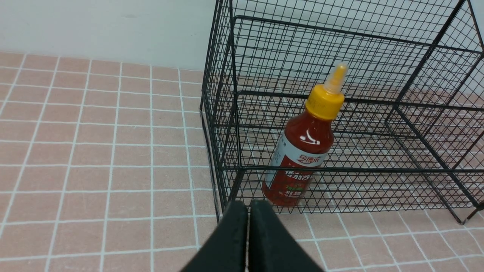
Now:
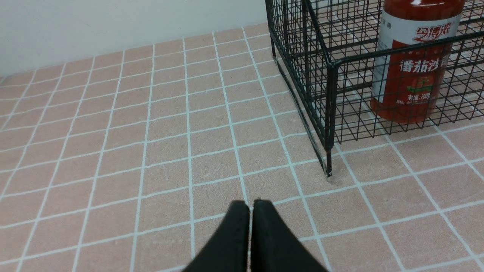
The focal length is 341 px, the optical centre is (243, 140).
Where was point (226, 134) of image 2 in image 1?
[146, 175]
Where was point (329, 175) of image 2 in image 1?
hidden
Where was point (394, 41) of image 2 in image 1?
[285, 156]
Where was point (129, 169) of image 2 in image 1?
[49, 191]
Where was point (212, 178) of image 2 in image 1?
[127, 215]
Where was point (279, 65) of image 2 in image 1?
[203, 119]
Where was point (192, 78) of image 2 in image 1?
[123, 109]
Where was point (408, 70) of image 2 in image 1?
[290, 176]
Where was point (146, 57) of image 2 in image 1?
[81, 72]
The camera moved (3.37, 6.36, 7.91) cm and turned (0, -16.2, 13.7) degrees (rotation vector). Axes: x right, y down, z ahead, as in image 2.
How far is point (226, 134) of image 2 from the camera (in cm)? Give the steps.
In image 1: (146, 175)
Lens distortion: small
With the camera's turn undone = (146, 175) rotated by (0, 16.2, -13.7) degrees = (255, 184)
Shift in y = 184 - 134 = 50 px
Pixels from centre = 184 - 140 = 44 px
Depth = (focal length × move down - pixels from centre × move ahead) / shift = (341 × 6.36 - 44 × 7.91) / 50 = (2168.76 - 348.04) / 50 = 1820.72 / 50 = 36.4 cm
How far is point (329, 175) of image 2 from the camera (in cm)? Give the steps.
In image 1: hidden, so can't triangulate
Estimated depth ≈ 29.9 cm
